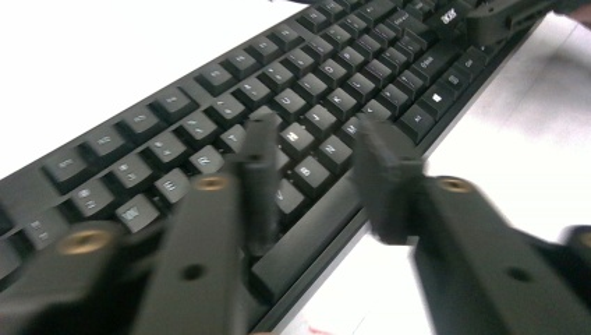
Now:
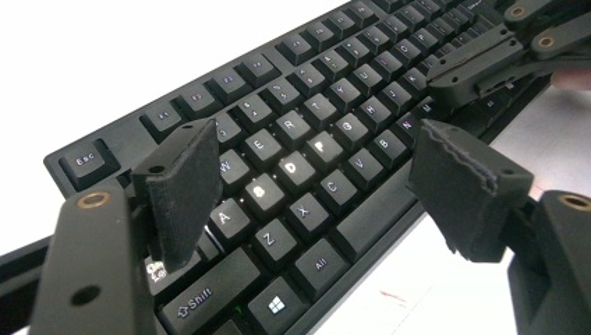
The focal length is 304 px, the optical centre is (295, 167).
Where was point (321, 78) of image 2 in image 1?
[240, 108]
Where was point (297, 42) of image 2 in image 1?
[216, 72]
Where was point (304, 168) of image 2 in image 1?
hidden
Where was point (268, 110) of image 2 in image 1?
[182, 148]
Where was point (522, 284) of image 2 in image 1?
on the gripper
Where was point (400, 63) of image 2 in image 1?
[325, 85]
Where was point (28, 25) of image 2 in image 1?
out of view
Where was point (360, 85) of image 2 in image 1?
[282, 111]
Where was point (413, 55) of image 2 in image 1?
[338, 75]
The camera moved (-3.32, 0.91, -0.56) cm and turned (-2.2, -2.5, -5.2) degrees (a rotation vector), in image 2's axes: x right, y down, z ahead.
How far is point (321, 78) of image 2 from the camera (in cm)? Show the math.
Match in image 1: (240, 108)
Lens distortion: small
Corrected for the turn = (240, 108) rotated by (2.2, 2.5, 5.2) degrees = (259, 92)
Disparity in x = 259 − 321 = -62 px
Pixels from centre = 259 − 295 = -36 px
Depth = (focal length × move right − pixels from centre × move ahead) ÷ disparity = (304 × (-3.32) − (-36) × (-0.56)) ÷ (-62) = (-1009.28 − 20.16) ÷ (-62) = -1029.44 ÷ (-62) = 16.6 cm
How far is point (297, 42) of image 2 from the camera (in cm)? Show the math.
Match in image 1: (216, 72)
Lens distortion: small
Corrected for the turn = (216, 72) rotated by (2.2, 2.5, 5.2) degrees = (239, 54)
Disparity in x = 239 − 297 = -58 px
Pixels from centre = 239 − 295 = -56 px
Depth = (focal length × move right − pixels from centre × move ahead) ÷ disparity = (304 × (-3.32) − (-56) × (-0.56)) ÷ (-58) = (-1009.28 − 31.36) ÷ (-58) = -1040.64 ÷ (-58) = 17.9 cm
